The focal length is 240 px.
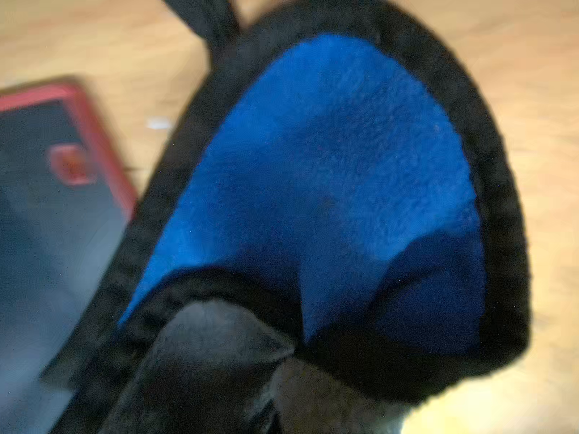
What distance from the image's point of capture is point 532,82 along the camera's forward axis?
0.09 metres

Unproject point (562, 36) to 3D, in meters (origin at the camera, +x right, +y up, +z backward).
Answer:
(0.107, 0.066, -0.088)

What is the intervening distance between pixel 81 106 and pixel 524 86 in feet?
0.53

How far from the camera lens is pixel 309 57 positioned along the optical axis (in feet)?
0.25

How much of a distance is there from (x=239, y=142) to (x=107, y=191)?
0.05 metres

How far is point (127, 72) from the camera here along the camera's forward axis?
0.08 m

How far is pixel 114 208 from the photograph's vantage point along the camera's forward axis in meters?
0.09

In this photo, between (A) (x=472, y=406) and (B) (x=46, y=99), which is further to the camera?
(A) (x=472, y=406)

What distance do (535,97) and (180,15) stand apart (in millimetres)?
136

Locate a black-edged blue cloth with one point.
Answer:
(334, 169)

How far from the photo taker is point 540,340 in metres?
0.13

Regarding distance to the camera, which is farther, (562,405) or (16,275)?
(562,405)

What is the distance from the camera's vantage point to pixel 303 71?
7.8 cm

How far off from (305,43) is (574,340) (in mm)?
215

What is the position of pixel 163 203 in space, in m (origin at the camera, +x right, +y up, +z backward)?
(-0.043, 0.004, -0.088)

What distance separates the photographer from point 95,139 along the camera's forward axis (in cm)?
8.4

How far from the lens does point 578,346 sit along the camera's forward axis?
0.14m
